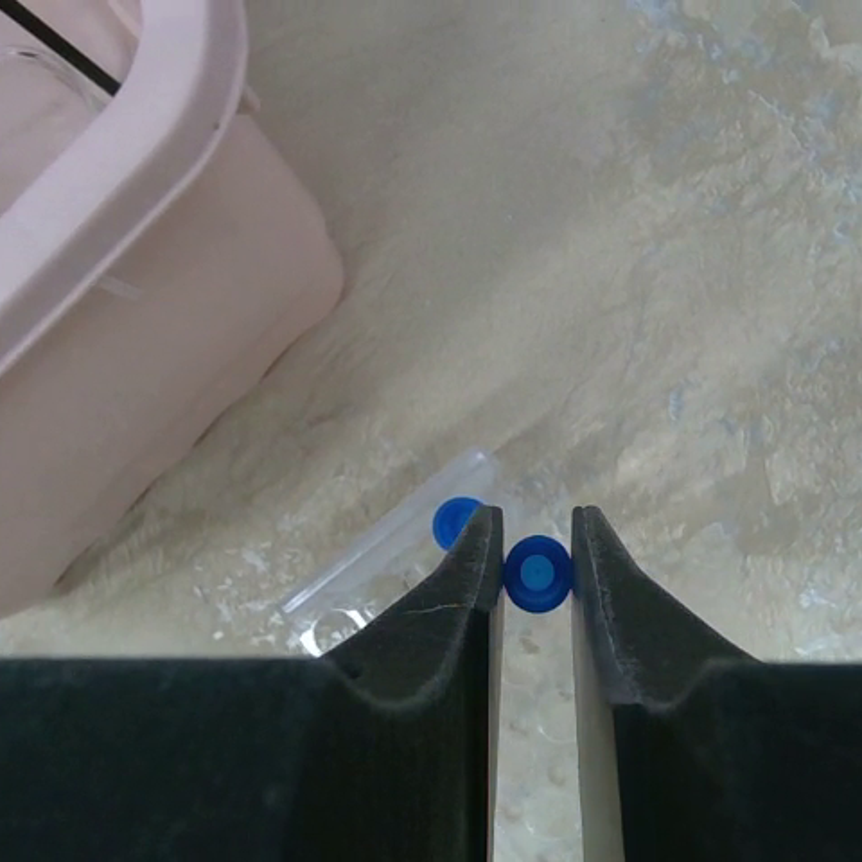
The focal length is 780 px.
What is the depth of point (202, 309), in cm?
18.4
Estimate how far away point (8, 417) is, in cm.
15.1
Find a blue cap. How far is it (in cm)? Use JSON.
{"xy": [536, 570], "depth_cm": 14.4}
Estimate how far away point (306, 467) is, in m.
0.263
